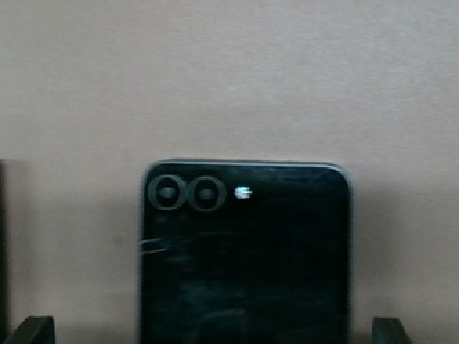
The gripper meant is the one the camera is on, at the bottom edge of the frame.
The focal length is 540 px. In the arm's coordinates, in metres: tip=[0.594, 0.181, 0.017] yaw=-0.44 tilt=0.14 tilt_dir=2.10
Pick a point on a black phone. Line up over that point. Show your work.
Black phone: at (245, 289)
Going straight down, the gripper lands at: (221, 314)
Error right in the picture ≈ 0.008 m
Error up in the picture ≈ 0.008 m
Picture right, in the arm's axes = (cos(yaw), sin(yaw)) = (cos(-0.44), sin(-0.44)) = (0.905, -0.426)
Picture up, in the arm's axes = (-sin(yaw), cos(yaw)) = (0.426, 0.905)
Move = error right * picture right + error up * picture up = 0.008 * (0.905, -0.426) + 0.008 * (0.426, 0.905) = (0.011, 0.004) m
New position = tip + move = (0.594, 0.181) + (0.011, 0.004) = (0.605, 0.185) m
Distance to move = sqrt(0.011^2 + 0.004^2) = 0.012 m
Lined up before moving (within 0.02 m)? 0.012 < 0.02, so yes
